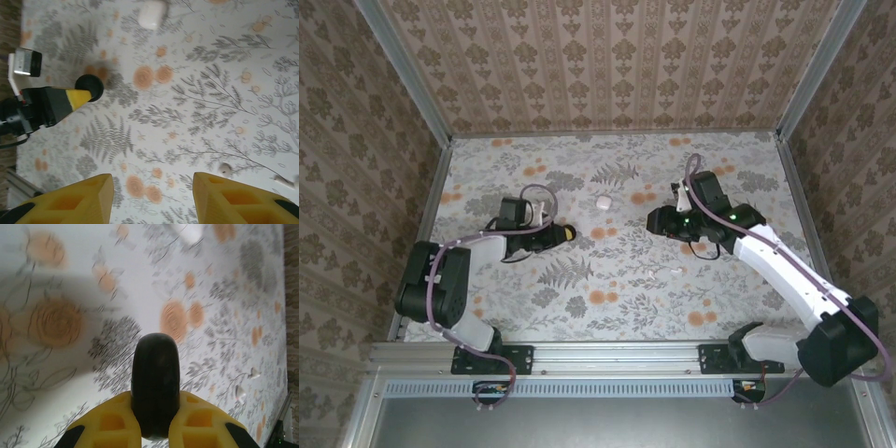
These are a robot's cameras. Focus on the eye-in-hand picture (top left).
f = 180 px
(1) Up-down offset from the TCP line to the white case near (x=151, y=13), per the wrist camera in millimetres? No need to be exact.
Solution: 92 mm up
(2) Need to know: does aligning with the white earbud near (x=282, y=178) require a leftward move of the jaws? (Y/N)
Solution: N
